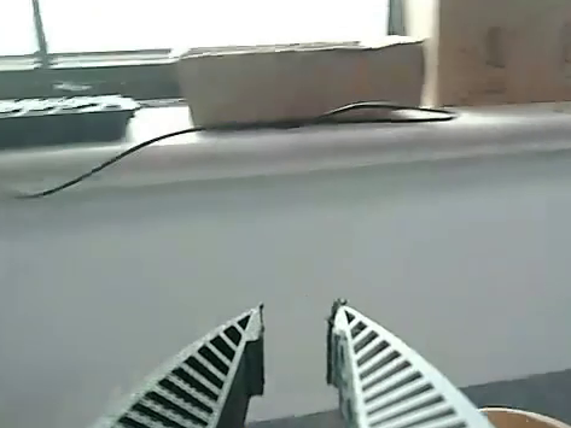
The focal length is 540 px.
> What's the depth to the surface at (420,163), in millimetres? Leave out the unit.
444
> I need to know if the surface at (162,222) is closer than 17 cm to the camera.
No.
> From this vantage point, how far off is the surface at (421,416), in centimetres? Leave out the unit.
9.0
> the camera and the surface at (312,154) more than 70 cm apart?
No.
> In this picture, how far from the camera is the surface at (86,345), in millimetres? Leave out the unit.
426
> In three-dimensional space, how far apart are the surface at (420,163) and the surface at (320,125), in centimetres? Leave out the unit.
9.5
